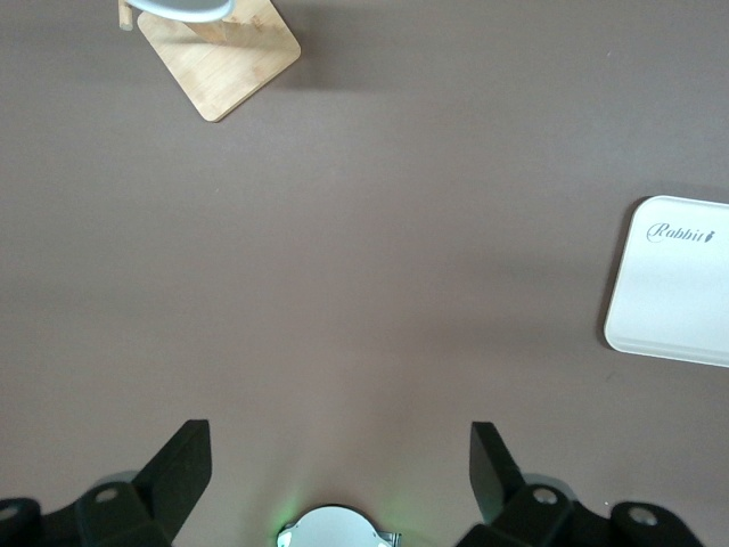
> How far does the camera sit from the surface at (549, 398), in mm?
Estimated at 654 millimetres.
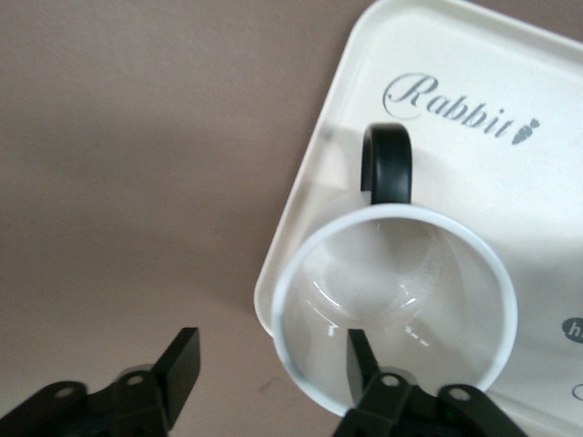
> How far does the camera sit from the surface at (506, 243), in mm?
Estimated at 212 millimetres.
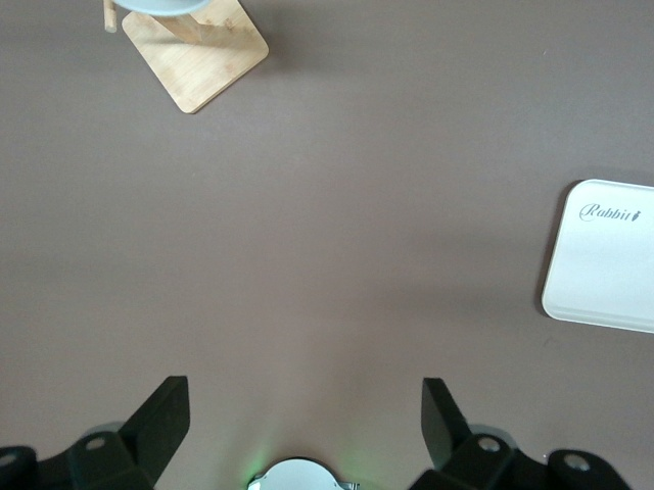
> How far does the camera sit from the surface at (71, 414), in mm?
Estimated at 713 millimetres.
